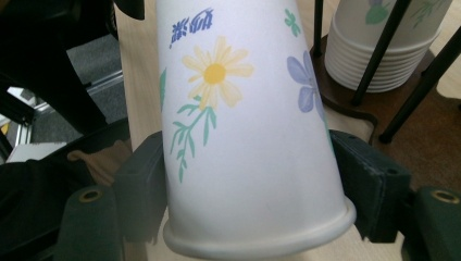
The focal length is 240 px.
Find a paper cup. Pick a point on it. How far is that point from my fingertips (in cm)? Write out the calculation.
Where the fingertips would meet: pixel (248, 143), depth: about 11.2 cm
Paper cup: pixel (260, 206), depth: about 4.9 cm
Forward = object depth - fingertip depth = 4.9 - 11.2 = -6.3 cm
Right of the fingertips: about -0.3 cm
Down from the fingertips: about 0.9 cm
Straight-line distance = sqrt(forward^2 + right^2 + down^2) = sqrt((-6.3)^2 + (-0.3)^2 + 0.9^2) = 6.4 cm
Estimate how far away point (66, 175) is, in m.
0.304
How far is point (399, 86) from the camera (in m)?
0.195
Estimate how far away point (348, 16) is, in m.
0.163
